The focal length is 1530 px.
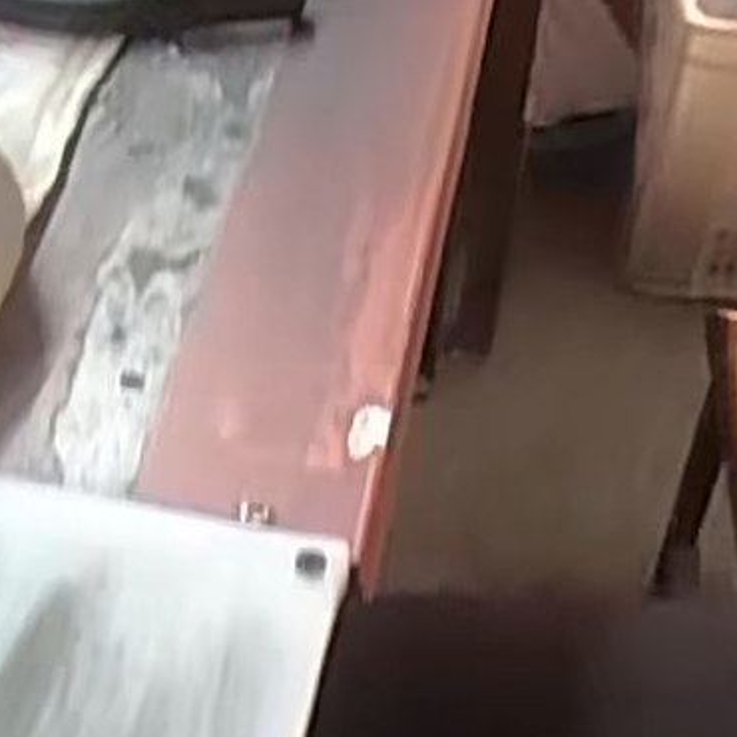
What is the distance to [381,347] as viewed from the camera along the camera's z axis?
0.348m

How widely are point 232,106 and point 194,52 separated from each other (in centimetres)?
2.4

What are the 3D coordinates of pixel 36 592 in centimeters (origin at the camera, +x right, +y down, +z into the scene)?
(-6.5, 4.4, 29.7)

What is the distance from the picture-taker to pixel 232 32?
41.8 centimetres

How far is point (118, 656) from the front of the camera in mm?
287

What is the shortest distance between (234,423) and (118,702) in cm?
7.4

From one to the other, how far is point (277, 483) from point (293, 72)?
5.43 inches

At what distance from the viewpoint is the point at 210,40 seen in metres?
0.418

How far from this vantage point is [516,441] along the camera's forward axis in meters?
1.274

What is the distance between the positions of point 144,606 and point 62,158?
0.142m

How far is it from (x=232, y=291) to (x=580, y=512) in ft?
3.221

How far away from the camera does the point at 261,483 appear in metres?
0.319

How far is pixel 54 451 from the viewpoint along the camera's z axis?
12.90 inches

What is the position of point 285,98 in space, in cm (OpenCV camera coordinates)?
(-2.2, -7.1, 40.6)

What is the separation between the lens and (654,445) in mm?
1303

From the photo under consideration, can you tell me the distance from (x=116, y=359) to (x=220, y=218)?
50mm

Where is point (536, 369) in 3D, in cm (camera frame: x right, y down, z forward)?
(13.2, 0.1, 124.6)

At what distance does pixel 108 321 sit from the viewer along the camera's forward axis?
0.354 metres
